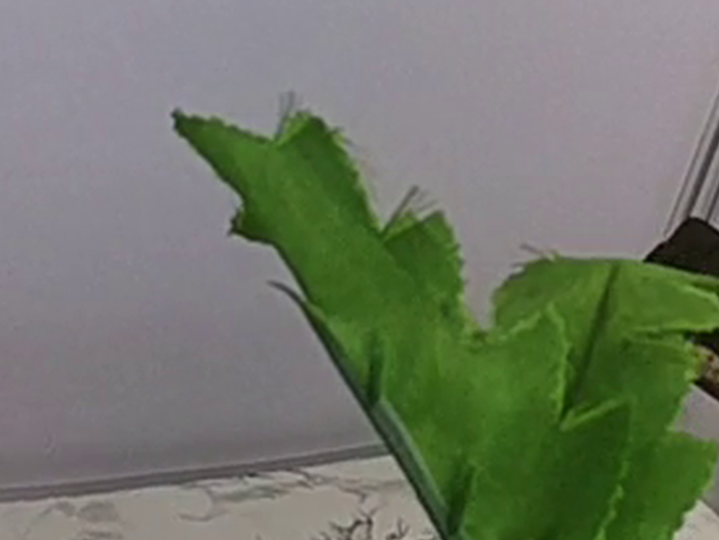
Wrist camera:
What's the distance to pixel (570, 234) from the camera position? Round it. 75 cm
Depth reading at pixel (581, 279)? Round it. 10 cm
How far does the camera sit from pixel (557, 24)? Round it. 63 cm
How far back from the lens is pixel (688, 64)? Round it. 71 cm
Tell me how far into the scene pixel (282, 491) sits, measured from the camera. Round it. 65 cm
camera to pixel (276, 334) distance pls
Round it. 65 cm
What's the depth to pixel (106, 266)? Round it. 56 cm
